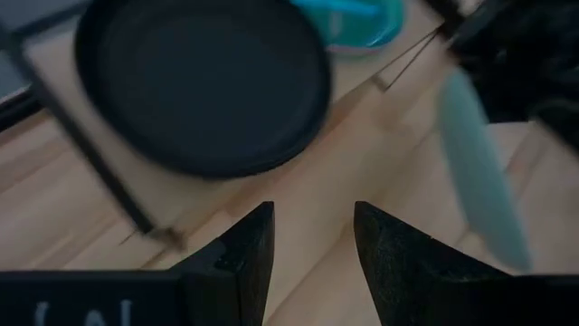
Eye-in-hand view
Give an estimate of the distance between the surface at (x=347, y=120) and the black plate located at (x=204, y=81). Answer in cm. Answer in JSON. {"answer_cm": 27.8}
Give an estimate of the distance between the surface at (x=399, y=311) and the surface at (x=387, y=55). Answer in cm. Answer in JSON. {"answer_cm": 30.8}
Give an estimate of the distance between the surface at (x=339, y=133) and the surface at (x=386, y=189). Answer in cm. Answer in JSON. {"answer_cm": 11.0}
